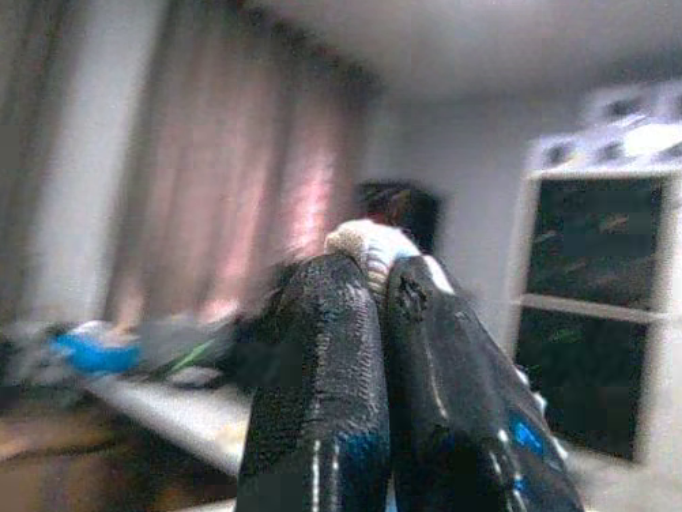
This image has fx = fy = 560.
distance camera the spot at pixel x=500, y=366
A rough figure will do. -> 7 cm
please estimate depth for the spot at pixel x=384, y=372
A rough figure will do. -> 7 cm
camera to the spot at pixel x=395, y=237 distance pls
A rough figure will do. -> 10 cm
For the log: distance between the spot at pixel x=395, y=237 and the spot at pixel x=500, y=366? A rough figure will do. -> 3 cm
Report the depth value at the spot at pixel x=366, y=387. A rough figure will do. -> 6 cm
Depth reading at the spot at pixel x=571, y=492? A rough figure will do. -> 6 cm
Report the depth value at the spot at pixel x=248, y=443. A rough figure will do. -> 6 cm
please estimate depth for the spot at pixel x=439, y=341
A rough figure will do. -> 7 cm
